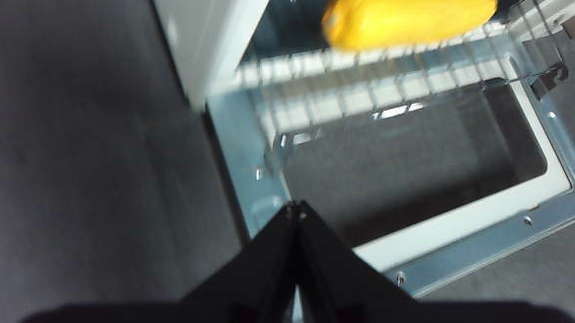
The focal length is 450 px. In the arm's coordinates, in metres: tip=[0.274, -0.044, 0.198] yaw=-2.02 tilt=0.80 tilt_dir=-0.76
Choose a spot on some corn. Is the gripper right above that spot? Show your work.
Corn: pixel (409, 14)
Going straight down, the gripper lands at: (211, 280)
Gap right in the picture ≈ 0.092 m
Gap up in the picture ≈ 0.143 m
Picture right, in the arm's axes = (cos(yaw), sin(yaw)) = (cos(-2.02), sin(-2.02)) = (-0.434, -0.901)
Picture up, in the arm's axes = (-sin(yaw), cos(yaw)) = (0.901, -0.434)
Move = gap right × picture right + gap up × picture up = 0.092 × (-0.434, -0.901) + 0.143 × (0.901, -0.434) = (0.089, -0.145) m
New position = tip + move = (0.274, -0.044) + (0.089, -0.145) = (0.363, -0.189) m
Length of the move = √(0.089² + (-0.145)²) = 0.170 m
Lined up (within 0.02 m)? 0.170 ≥ 0.02, so no
